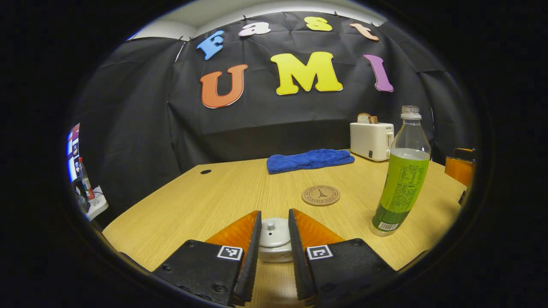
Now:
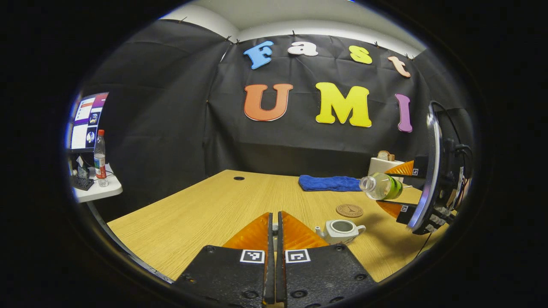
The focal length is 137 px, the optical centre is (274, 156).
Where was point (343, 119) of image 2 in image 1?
[307, 87]
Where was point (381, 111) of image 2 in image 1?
[352, 73]
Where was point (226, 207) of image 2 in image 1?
[181, 204]
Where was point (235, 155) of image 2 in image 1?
[203, 147]
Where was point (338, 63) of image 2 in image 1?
[293, 35]
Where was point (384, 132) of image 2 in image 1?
[360, 94]
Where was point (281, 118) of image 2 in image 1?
[239, 99]
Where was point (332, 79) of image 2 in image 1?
[288, 50]
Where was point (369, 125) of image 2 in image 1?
[340, 88]
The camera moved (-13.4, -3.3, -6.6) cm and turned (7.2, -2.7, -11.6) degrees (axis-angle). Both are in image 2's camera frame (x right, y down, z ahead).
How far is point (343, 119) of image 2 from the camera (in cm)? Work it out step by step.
In image 1: (307, 87)
Lens distortion: too large to triangulate
Depth ≈ 70.4 cm
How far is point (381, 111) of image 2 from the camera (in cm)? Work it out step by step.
In image 1: (352, 73)
Lens distortion: too large to triangulate
Depth ≈ 61.6 cm
